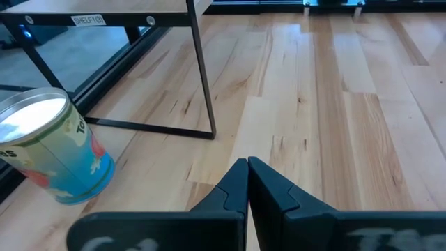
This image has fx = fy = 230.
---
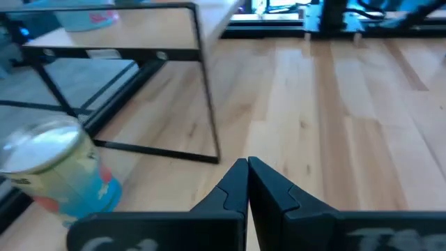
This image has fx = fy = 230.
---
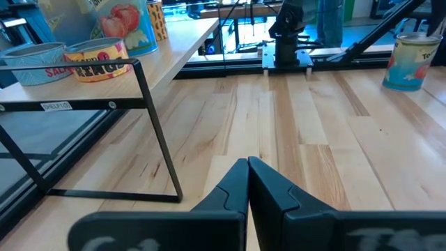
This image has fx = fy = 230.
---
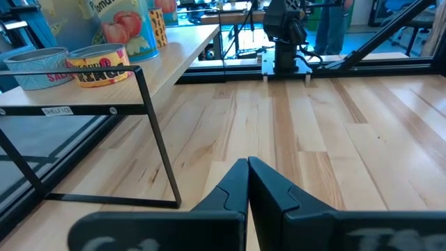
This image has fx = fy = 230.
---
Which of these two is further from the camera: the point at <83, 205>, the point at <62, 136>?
I'd go with the point at <62, 136>.
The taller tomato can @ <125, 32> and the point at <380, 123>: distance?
Around 43.1 centimetres, point to point.
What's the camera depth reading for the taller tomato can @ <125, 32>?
It's 29.2 centimetres away.
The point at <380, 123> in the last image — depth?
It's about 39.2 centimetres away.
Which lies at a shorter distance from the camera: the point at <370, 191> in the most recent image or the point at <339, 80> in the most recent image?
That's the point at <370, 191> in the most recent image.
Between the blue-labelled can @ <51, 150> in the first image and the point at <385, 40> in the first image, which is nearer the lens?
Closer: the blue-labelled can @ <51, 150> in the first image
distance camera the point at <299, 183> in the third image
About 28.8 centimetres from the camera.
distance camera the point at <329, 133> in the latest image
38.2 centimetres.
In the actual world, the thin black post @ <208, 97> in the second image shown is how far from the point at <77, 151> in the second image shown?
12.5 centimetres
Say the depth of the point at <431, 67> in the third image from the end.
39.7 centimetres.
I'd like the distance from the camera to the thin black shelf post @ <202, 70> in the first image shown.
21.1 centimetres from the camera.
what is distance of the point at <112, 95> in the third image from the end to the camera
It's roughly 38.5 centimetres from the lens.
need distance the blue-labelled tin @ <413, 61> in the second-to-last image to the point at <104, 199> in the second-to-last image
Around 56.7 centimetres.
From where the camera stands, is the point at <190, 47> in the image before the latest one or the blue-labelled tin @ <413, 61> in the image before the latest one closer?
Closer: the point at <190, 47> in the image before the latest one
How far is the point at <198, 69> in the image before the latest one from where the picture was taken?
Around 61.4 centimetres.
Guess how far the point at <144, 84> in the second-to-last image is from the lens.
Its depth is about 19.7 centimetres.
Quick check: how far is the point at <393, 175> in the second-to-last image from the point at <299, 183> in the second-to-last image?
12.0 centimetres
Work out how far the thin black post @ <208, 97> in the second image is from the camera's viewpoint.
Its depth is about 22.2 centimetres.
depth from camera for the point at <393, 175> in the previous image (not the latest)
Around 28.4 centimetres.
